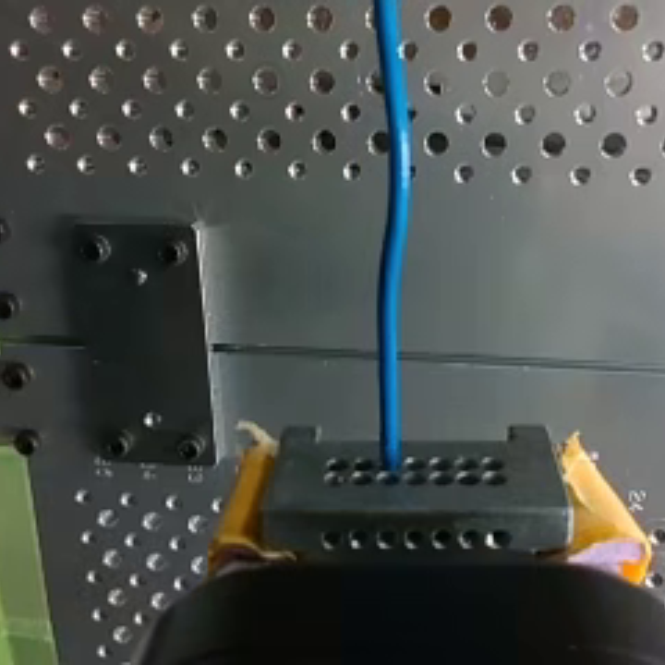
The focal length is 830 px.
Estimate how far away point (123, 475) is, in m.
0.353
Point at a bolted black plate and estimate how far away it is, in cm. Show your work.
Location: (134, 261)
Endpoints: (130, 221), (150, 462)
Span in the image = √((150 - 130)² + (462 - 221)²) = 242 px
Physical span ≈ 9.8 cm
Depth = focal length × physical span / span in the image = 830 × 9.8 / 242 = 33.6 cm
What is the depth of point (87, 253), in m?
0.315
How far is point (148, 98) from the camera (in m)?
0.298
